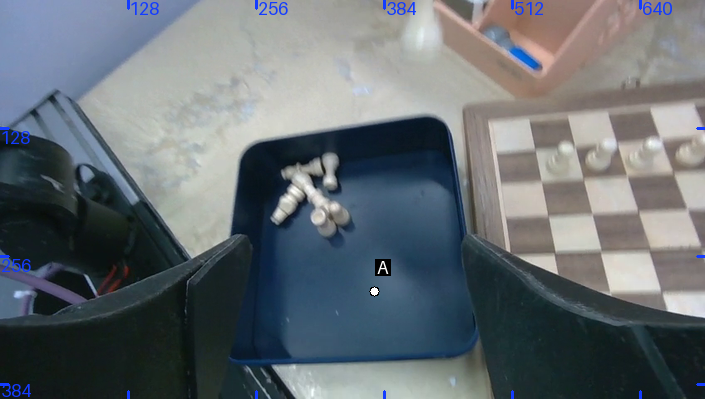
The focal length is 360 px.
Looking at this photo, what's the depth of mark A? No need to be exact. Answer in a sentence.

Its depth is about 30 cm.

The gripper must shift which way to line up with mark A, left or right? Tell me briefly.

From what I can see, right.

